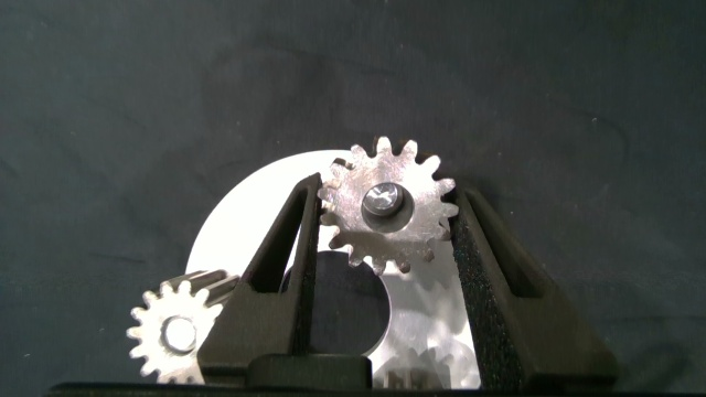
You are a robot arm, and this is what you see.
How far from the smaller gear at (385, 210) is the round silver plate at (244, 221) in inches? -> 3.5 in
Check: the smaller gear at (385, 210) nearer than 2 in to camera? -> no
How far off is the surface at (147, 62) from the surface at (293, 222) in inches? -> 5.5 in
